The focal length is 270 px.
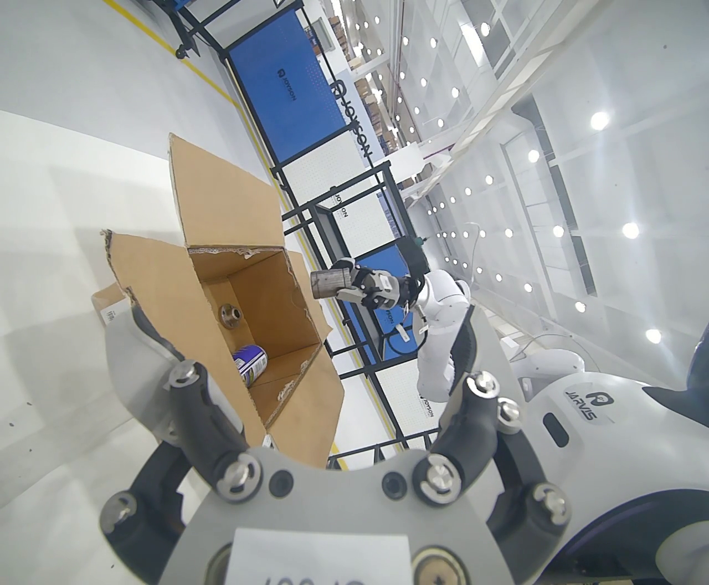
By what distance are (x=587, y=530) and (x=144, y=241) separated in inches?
23.76

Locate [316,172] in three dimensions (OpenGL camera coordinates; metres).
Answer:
(-0.274, 1.492, -3.137)

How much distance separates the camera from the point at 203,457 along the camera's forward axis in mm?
66

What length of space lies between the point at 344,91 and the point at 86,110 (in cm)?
273.0

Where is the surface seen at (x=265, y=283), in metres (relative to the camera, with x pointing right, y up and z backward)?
(-0.167, 0.031, -0.599)

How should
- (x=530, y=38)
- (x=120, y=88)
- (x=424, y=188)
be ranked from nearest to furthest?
(x=120, y=88) → (x=530, y=38) → (x=424, y=188)

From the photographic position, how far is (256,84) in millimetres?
3010

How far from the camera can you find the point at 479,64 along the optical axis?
382.4 cm

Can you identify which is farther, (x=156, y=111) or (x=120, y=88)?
(x=156, y=111)

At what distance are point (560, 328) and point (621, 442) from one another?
6.003 m

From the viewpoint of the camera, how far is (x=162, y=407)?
0.081 metres

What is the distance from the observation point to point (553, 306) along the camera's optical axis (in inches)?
193.45

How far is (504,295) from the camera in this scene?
5.882 metres

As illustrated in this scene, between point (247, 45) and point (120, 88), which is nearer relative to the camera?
point (120, 88)

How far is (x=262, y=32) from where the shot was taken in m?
2.879

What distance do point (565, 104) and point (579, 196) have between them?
137.8 centimetres

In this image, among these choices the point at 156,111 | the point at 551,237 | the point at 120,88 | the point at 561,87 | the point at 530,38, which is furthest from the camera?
the point at 551,237

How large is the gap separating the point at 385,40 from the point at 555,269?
16.924 ft

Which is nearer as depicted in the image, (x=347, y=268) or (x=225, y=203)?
(x=225, y=203)

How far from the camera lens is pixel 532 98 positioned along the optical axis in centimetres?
393.1

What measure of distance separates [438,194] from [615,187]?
3099mm

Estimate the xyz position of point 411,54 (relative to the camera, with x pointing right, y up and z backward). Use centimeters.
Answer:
(134.9, 449.2, -466.6)

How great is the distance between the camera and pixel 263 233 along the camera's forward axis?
0.480 meters
